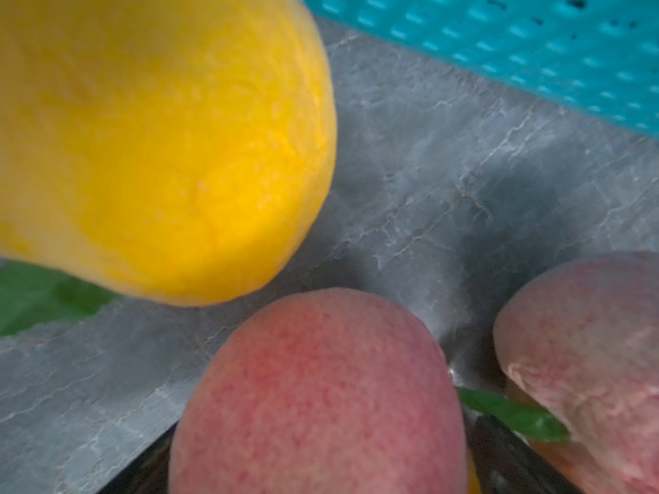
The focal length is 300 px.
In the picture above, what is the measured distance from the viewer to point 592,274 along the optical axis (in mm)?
89

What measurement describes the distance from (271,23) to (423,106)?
7.8cm

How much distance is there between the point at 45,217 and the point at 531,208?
147 mm

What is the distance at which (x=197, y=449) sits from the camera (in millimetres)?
57

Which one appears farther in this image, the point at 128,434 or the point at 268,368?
the point at 128,434

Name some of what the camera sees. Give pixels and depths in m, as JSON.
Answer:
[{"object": "pink peach", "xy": [316, 396], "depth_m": 0.056}]

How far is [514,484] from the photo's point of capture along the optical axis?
7.1cm

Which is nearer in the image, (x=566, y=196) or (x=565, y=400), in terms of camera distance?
(x=565, y=400)

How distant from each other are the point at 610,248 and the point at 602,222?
0.50 inches

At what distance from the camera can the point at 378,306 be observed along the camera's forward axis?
0.075 meters

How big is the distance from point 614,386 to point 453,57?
3.88 inches

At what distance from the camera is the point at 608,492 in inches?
3.18

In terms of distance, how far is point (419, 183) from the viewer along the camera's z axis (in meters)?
0.115

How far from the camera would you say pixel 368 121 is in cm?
11.0

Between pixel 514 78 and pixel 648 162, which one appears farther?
pixel 648 162

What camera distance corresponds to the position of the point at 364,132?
11.0 cm

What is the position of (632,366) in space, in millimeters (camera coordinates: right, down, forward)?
(74, 27, 71)

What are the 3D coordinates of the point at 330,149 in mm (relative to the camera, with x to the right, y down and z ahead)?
(0, -20, 67)
